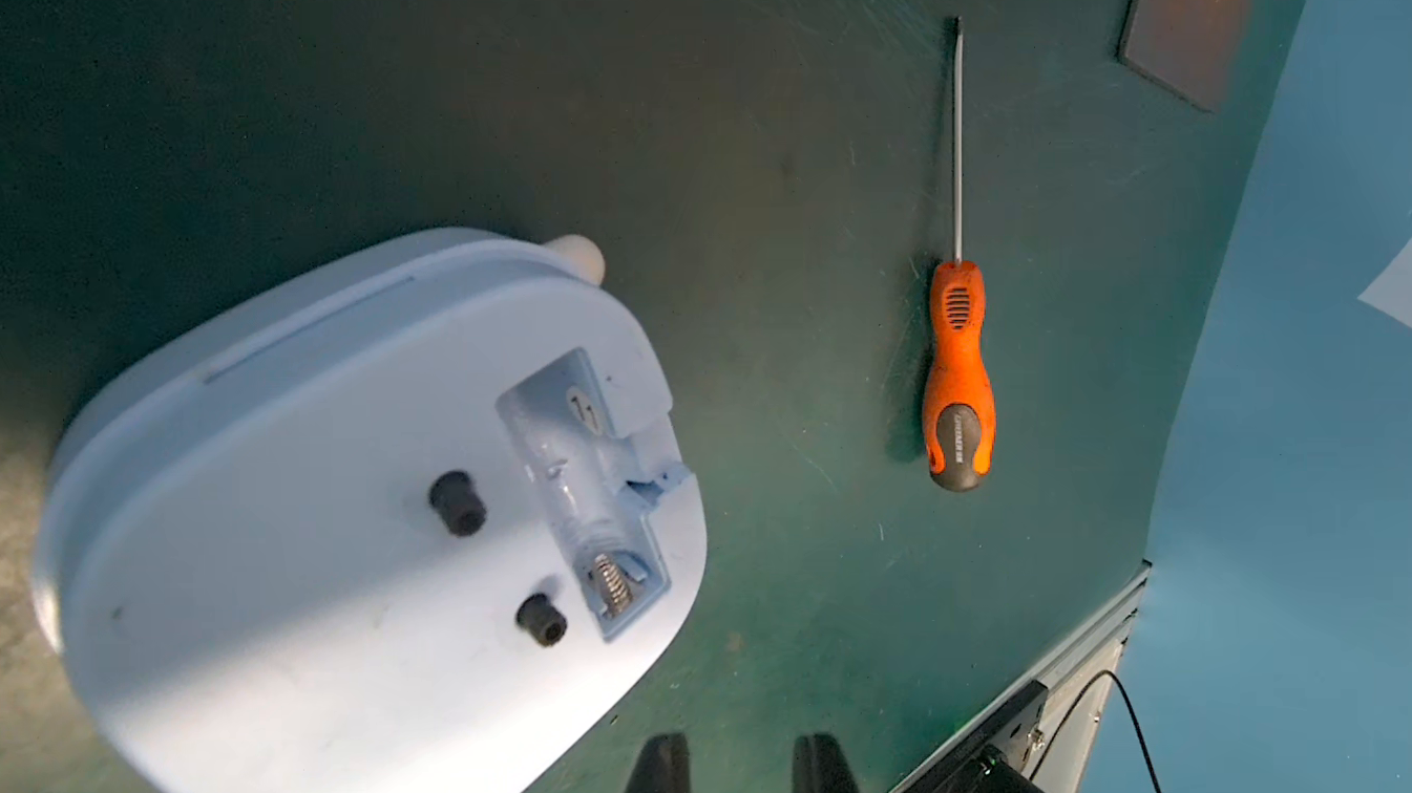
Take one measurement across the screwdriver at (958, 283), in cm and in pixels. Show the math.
Physical span ≈ 15.3 cm
Opposite edges: (958, 21), (958, 491)
Apparent span = 491 - 21 = 470 px
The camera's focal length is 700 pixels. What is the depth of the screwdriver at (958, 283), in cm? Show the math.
Distance = focal length · physical span / apparent span = 700 · 15.3 / 470 = 22.8 cm
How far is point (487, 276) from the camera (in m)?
0.108
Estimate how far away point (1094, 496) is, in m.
0.448
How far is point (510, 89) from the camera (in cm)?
13.3
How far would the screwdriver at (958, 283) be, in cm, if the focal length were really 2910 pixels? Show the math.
Distance = focal length · physical span / apparent span = 2910 · 15.3 / 470 = 94.7 cm
